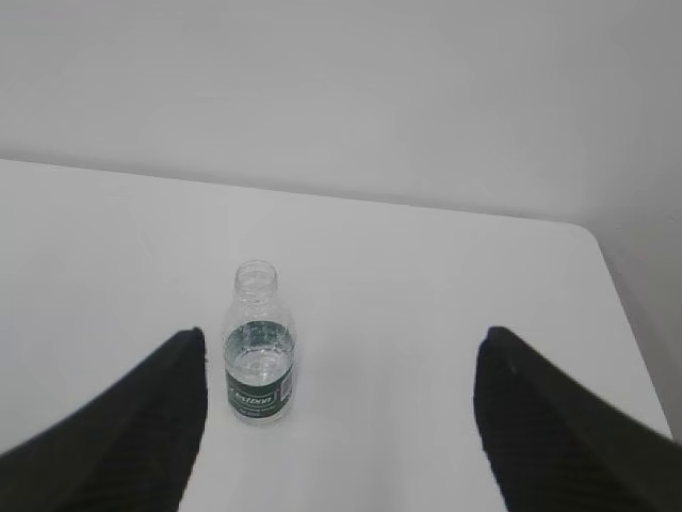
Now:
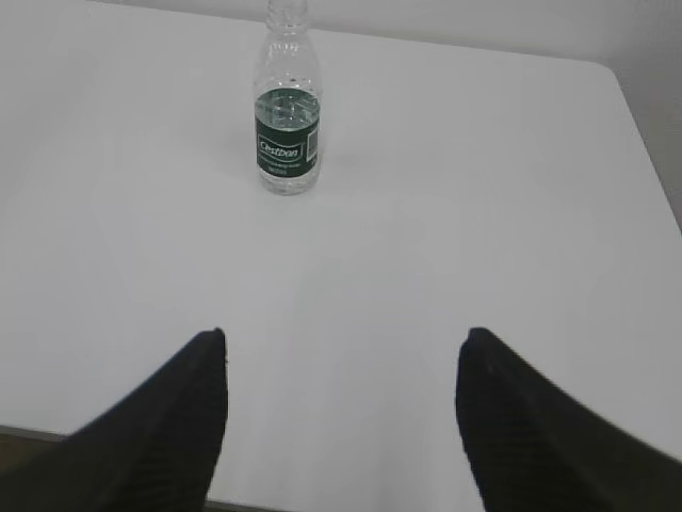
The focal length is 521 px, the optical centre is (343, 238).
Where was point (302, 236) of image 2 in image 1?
[277, 489]
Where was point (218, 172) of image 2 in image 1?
hidden
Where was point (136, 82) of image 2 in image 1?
[104, 286]
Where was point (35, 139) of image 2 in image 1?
out of view
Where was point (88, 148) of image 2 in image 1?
[49, 382]
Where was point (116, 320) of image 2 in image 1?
out of view
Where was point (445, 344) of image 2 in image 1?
out of view
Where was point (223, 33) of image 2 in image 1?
[197, 213]
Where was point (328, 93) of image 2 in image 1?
[305, 283]
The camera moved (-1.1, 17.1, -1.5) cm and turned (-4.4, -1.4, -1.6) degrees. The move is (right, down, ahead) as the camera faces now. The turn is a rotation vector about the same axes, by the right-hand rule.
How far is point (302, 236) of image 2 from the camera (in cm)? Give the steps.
In image 1: (277, 489)
Lens distortion: small
Corrected for the turn = (277, 489) rotated by (4.4, 1.4, 1.6) degrees = (286, 439)
Shift in y = 439 - 236 = 203 px
Pixels from centre = 439 - 238 = 201 px
Depth = (focal length * move down - pixels from centre * move ahead) / shift = (521 * 17.1 - 201 * (-1.5)) / 203 = (8909.1 - (-301.5)) / 203 = 9210.6 / 203 = 45.4 cm
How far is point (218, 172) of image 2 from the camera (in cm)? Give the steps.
In image 1: hidden, so can't triangulate
Estimated depth ≈ 50.0 cm
